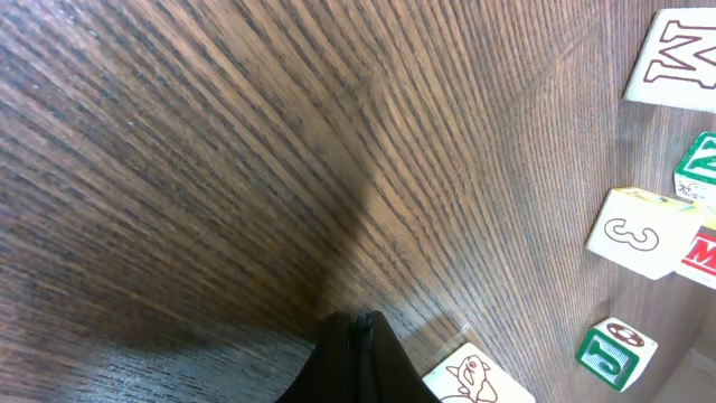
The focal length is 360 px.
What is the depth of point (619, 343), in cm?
22.5
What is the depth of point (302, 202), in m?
0.075
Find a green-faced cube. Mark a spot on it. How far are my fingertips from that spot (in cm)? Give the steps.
Where the fingertips would meet: at (356, 331), depth ≈ 9.5 cm
Green-faced cube: at (618, 350), depth ≈ 22.5 cm
Ahead = object depth - fingertip depth = 22.5 - 9.5 = 13.0 cm
Right of the fingertips ≈ 16.3 cm
Down from the fingertips ≈ 5.9 cm
Distance = √(ahead² + right² + down²) = √(13.0² + 16.3² + 5.9²) = 21.7 cm
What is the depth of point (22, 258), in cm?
5.2
